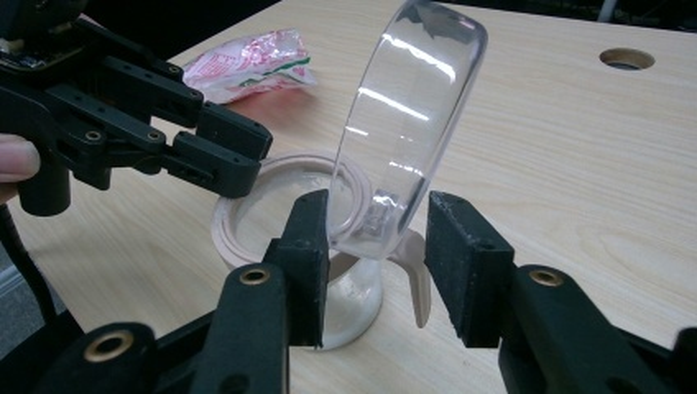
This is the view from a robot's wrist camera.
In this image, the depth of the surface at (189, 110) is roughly nineteen centimetres.
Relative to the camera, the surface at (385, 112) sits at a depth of nine centimetres.
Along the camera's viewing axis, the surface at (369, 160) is nine centimetres out.
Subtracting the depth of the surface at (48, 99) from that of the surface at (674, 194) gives ten centimetres.
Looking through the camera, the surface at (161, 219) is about thirty-one centimetres away.
